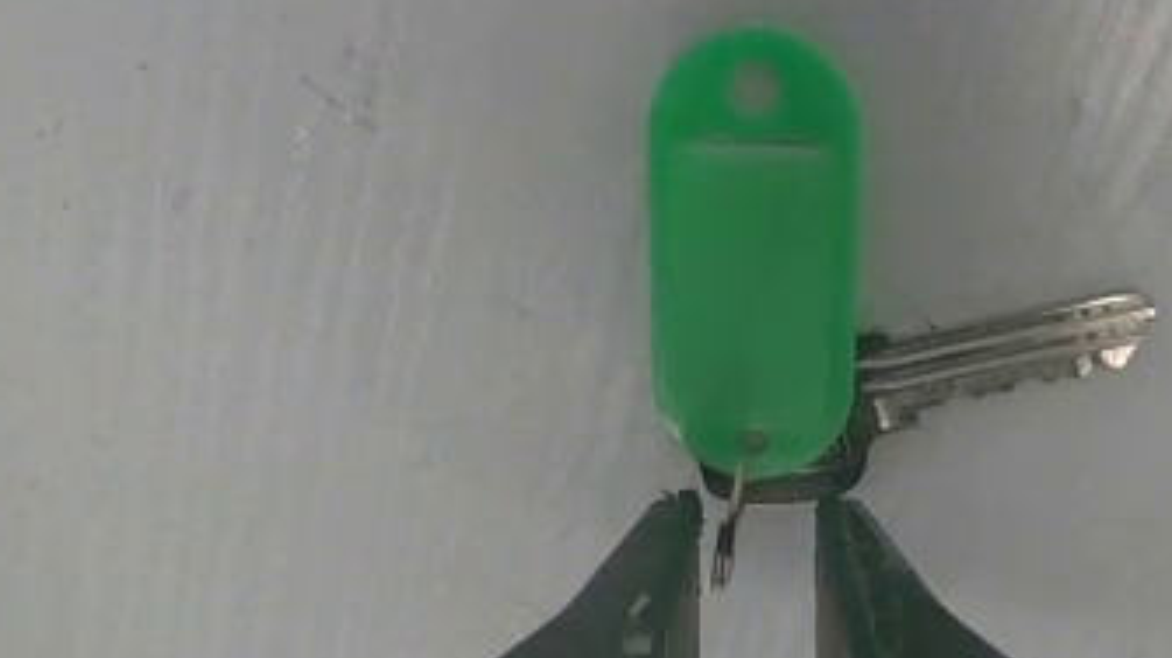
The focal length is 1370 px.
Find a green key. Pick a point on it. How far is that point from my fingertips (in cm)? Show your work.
Where the fingertips would meet: at (754, 530), depth ≈ 14.9 cm
Green key: at (757, 131), depth ≈ 14.1 cm
Ahead = object depth - fingertip depth = 14.1 - 14.9 = -0.8 cm
Right of the fingertips ≈ 0.0 cm
Down from the fingertips ≈ -4.2 cm
Distance = sqrt(ahead^2 + right^2 + down^2) = sqrt((-0.8)^2 + 0.0^2 + (-4.2)^2) = 4.3 cm
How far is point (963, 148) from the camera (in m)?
0.14
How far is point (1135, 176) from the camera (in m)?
0.14
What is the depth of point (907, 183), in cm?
14.4
